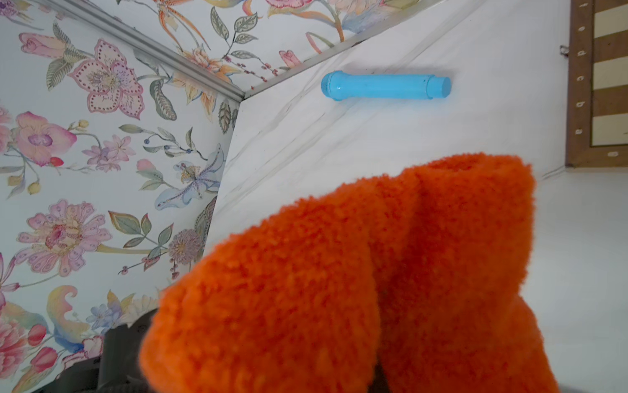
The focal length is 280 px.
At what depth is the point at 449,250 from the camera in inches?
2.91

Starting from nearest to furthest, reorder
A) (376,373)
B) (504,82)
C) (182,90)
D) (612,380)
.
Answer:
(376,373) → (612,380) → (504,82) → (182,90)

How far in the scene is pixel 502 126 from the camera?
0.299 meters

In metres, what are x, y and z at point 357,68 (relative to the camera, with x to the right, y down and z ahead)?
(0.081, -0.221, 0.501)

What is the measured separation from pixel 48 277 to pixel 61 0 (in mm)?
560

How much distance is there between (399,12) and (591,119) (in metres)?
0.352

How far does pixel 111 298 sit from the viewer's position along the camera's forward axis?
72.7 cm

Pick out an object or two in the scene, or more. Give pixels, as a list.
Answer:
- fluffy orange cloth (352, 307)

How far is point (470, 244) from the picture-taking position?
7.3 cm

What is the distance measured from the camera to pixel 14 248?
24.33 inches

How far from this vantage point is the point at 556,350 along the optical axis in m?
0.235

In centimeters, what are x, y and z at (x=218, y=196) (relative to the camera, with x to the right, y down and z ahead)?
(-26.6, -0.2, 80.7)

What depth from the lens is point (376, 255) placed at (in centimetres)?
7.3

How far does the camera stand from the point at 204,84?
831mm

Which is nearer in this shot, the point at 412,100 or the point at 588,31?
the point at 588,31

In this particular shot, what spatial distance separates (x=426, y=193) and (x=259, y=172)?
617 mm

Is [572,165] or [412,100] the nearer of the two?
[572,165]

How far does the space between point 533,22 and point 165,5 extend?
0.680m
